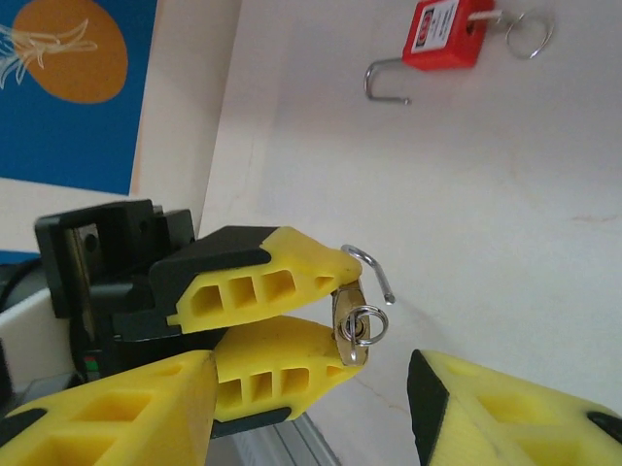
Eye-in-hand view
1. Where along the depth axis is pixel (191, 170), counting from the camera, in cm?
73.6
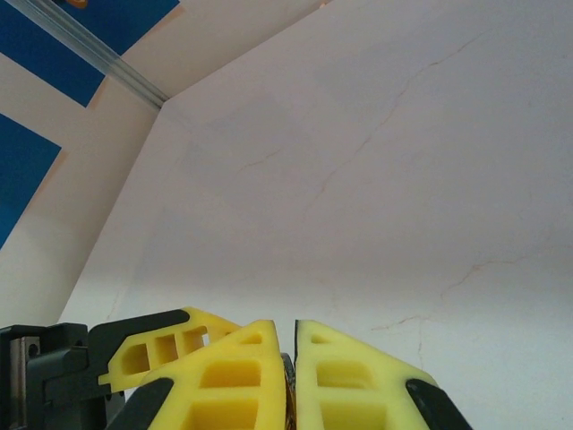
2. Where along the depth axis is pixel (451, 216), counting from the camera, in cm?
25.3
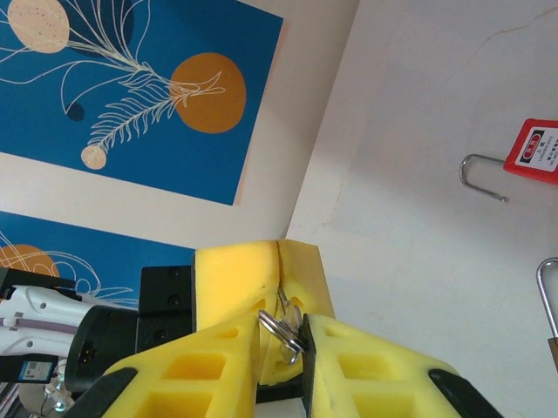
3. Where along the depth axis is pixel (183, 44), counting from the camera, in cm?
67.6
